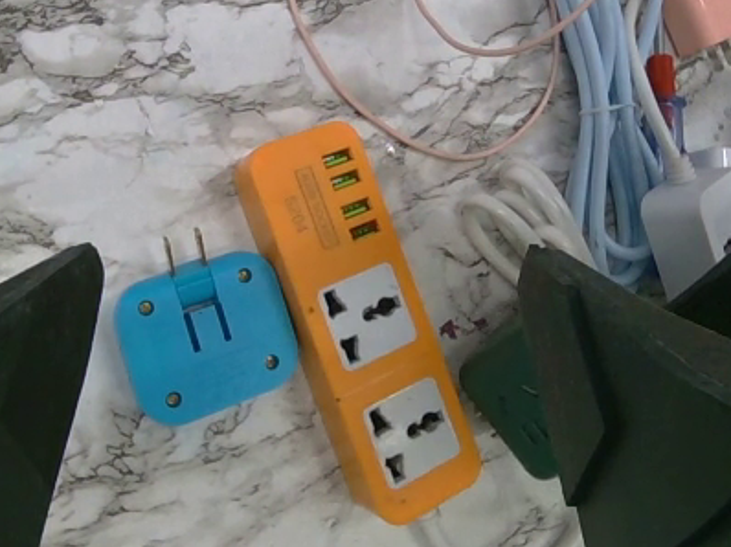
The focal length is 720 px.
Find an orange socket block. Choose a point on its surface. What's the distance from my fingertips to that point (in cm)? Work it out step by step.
Where the fingertips would meet: at (314, 265), depth ≈ 14.9 cm
Orange socket block: at (318, 219), depth ≈ 28.6 cm
Forward = object depth - fingertip depth = 28.6 - 14.9 = 13.7 cm
Right of the fingertips ≈ -0.5 cm
Down from the fingertips ≈ -0.1 cm
Straight-line distance = √(forward² + right² + down²) = √(13.7² + (-0.5)² + (-0.1)²) = 13.7 cm
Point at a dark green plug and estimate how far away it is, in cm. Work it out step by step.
Position in the image: (498, 377)
Edges: (486, 342), (533, 475)
Size in pixels = √((533 - 486)² + (475 - 342)²) = 141 px
True size ≈ 5.6 cm
Distance from the camera = focal length × true size / size in pixels = 720 × 5.6 / 141 = 28.6 cm
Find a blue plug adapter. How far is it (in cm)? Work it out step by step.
Position in the image: (204, 329)
Edges: (121, 353), (280, 293)
Size in pixels = √((280 - 121)² + (353 - 293)²) = 170 px
True size ≈ 6.4 cm
Distance from the camera = focal length × true size / size in pixels = 720 × 6.4 / 170 = 27.1 cm
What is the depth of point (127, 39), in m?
0.303
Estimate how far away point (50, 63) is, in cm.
29.0
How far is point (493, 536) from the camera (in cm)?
32.2
